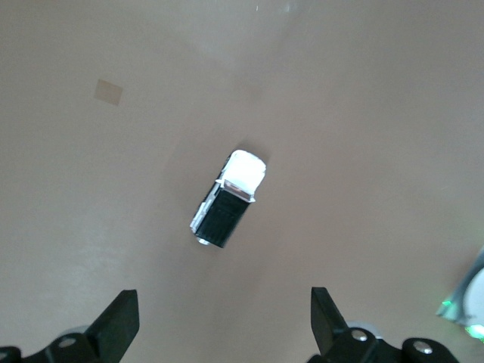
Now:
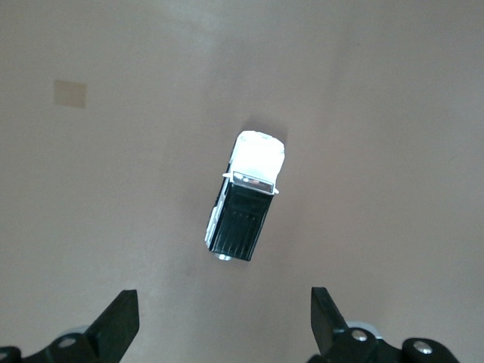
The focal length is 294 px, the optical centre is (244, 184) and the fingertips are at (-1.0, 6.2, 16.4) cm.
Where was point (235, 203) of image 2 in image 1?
[221, 203]
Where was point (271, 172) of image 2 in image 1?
[252, 184]
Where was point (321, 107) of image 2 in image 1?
[299, 143]
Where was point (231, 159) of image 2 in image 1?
[223, 169]
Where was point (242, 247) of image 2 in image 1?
[219, 237]
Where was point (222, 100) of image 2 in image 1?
[226, 123]
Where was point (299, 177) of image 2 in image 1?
[272, 191]
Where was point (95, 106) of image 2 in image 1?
[126, 106]
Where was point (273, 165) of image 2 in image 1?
[254, 180]
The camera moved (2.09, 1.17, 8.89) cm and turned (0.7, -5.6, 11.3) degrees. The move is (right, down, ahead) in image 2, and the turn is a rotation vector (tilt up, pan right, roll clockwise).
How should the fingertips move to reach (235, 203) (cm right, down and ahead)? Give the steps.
Match in image 1: (221, 203)
Lens distortion: small
With the camera's turn undone = (221, 203) rotated by (-0.7, 5.6, -11.3) degrees = (254, 208)
Disparity in x = 254 - 235 = 19 px
Pixels from centre = 254 - 244 = 10 px
Depth = (focal length × move right - pixels from centre × move ahead) / disparity = (294 × 2.09 - 10 × 8.89) / 19 = (614.46 - 88.9) / 19 = 525.56 / 19 = 27.7 cm
Right of the camera = (x - centre x) × depth / focal length = (235 - 244) × 27.7 / 294 = -0.8 cm
Down from the camera = (y - centre y) × depth / focal length = (203 - 184) × 27.7 / 294 = 1.8 cm
Offset = (right, down, depth) - fingertips = (-0.8, 1.8, 27.7) - (-1.0, 6.2, 16.4) = (0.2, -4.4, 11.3) cm
Is that point where the fingertips would close? no
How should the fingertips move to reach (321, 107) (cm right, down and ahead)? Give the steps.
Match in image 1: (299, 143)
Lens distortion: small
With the camera's turn undone = (299, 143) rotated by (-0.7, 5.6, -11.3) degrees = (320, 133)
Disparity in y = 133 - 107 = 26 px
Pixels from centre = 133 - 184 = -51 px
Depth = (focal length × move down - pixels from centre × move ahead) / disparity = (294 × 1.17 - (-51) × 8.89) / 26 = (343.98 - (-453.39)) / 26 = 797.37 / 26 = 30.7 cm
Right of the camera = (x - centre x) × depth / focal length = (321 - 244) × 30.7 / 294 = 8.0 cm
Down from the camera = (y - centre y) × depth / focal length = (107 - 184) × 30.7 / 294 = -8.0 cm
Offset = (right, down, depth) - fingertips = (8.0, -8.0, 30.7) - (-1.0, 6.2, 16.4) = (9.0, -14.2, 14.3) cm
Is that point where the fingertips would close? no
